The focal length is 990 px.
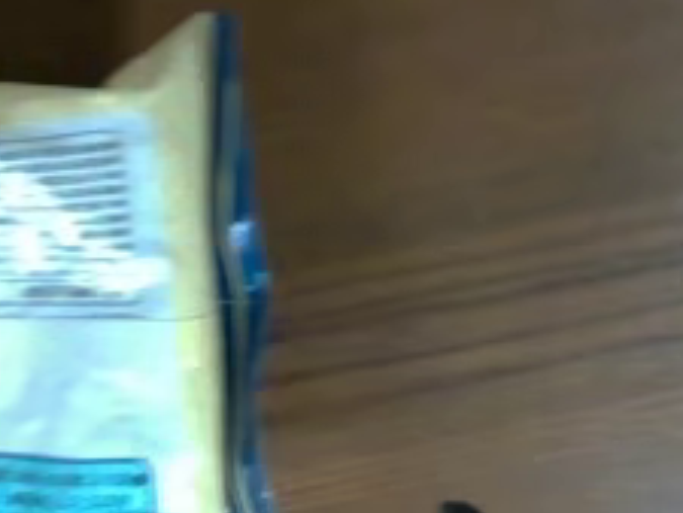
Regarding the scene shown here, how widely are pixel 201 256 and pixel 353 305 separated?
6.2 centimetres

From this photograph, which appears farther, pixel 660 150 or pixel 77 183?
pixel 660 150

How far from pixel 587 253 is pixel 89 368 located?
0.393 feet

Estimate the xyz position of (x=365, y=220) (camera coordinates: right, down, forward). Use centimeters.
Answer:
(0.5, -0.9, 23.6)

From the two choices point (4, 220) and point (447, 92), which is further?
point (447, 92)

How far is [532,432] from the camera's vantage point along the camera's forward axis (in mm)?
255

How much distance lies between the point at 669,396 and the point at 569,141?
0.069 meters

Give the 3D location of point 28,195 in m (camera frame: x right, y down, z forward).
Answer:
(-0.061, -0.012, 0.187)

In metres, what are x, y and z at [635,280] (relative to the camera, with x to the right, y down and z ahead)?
(0.068, 0.005, 0.245)

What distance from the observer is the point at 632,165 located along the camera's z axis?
0.776ft

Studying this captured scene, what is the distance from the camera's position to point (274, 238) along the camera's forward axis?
0.774 feet

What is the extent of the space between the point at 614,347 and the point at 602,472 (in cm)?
3.3

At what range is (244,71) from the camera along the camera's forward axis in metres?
0.223

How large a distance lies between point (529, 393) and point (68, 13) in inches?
5.64

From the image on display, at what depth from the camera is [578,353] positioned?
0.250 meters

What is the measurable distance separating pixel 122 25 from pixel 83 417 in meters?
0.088

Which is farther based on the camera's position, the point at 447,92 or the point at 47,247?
the point at 447,92

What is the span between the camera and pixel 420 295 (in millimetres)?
242

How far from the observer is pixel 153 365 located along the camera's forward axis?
0.634 ft

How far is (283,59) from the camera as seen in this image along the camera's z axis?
0.223 metres

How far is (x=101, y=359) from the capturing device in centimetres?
19.3
